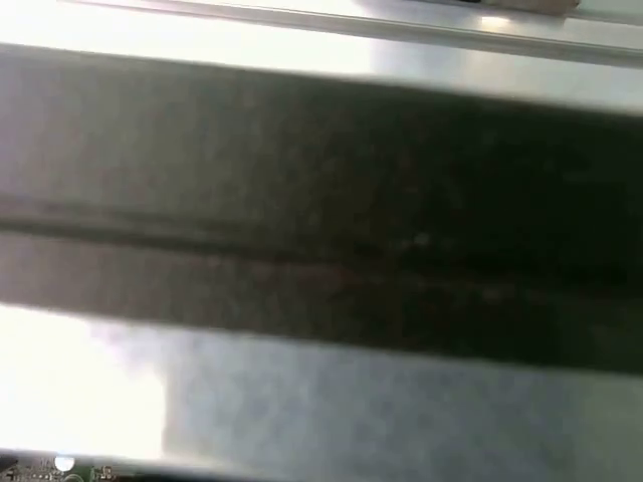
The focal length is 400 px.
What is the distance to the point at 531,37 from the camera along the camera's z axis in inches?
7.82

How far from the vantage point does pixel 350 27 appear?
0.199m

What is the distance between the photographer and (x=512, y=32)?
0.651 feet

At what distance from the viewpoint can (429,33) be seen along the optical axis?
19.9 centimetres

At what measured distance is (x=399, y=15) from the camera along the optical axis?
19.8cm

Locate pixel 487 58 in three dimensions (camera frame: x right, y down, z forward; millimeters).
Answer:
(84, -94, 198)

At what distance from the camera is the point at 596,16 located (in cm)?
20.0

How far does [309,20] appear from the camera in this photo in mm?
198

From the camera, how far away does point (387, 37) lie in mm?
199

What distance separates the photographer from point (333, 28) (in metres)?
0.199
